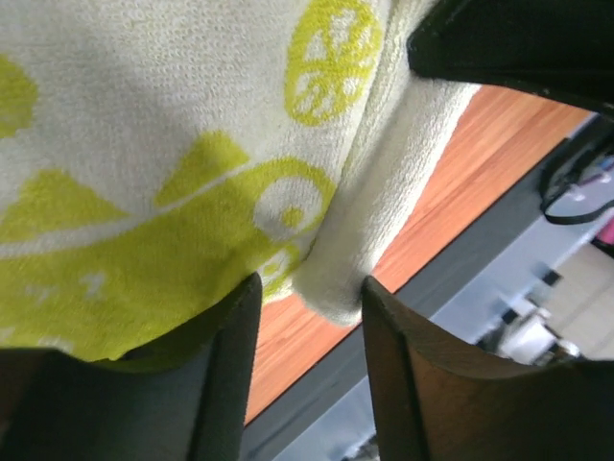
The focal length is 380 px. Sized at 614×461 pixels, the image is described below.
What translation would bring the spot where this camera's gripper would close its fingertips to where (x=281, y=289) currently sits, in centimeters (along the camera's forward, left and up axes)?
(1.5, 1.3, -0.4)

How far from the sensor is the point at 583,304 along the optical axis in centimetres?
283.0

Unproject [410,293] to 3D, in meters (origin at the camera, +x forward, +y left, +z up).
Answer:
(0.305, -0.079, -0.049)

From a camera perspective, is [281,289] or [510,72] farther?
[281,289]

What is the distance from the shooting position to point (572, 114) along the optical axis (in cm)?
26.4

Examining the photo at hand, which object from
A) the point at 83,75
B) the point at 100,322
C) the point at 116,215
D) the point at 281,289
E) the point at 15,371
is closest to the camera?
the point at 15,371

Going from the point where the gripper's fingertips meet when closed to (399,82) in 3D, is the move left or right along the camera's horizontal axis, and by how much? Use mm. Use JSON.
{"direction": "right", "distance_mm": 28}

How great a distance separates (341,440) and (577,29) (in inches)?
23.44

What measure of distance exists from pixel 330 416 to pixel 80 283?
376 mm

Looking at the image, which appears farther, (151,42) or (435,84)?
(435,84)

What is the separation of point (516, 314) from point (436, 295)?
1.464 feet

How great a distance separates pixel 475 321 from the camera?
571 millimetres

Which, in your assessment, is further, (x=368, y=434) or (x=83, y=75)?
(x=368, y=434)

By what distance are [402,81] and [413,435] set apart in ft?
0.320

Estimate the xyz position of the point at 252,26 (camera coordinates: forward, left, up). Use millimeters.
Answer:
(80, 13, 45)

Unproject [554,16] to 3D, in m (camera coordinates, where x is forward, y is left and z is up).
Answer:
(0.082, -0.054, 0.048)

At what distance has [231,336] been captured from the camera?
96 mm

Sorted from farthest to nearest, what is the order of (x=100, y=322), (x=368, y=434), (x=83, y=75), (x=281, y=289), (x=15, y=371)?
(x=368, y=434)
(x=281, y=289)
(x=100, y=322)
(x=83, y=75)
(x=15, y=371)

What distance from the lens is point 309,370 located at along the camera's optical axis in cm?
28.8

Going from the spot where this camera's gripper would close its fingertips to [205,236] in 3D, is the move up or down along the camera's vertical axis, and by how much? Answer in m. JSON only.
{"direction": "up", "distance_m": 0.019}

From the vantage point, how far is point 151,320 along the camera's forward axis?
0.404 ft

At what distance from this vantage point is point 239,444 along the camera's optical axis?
0.354 feet

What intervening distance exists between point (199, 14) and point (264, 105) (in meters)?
0.026

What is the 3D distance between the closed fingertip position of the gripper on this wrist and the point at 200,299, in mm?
42

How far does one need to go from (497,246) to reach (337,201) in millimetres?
283

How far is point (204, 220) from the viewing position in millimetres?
110

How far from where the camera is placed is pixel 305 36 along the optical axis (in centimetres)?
8.9
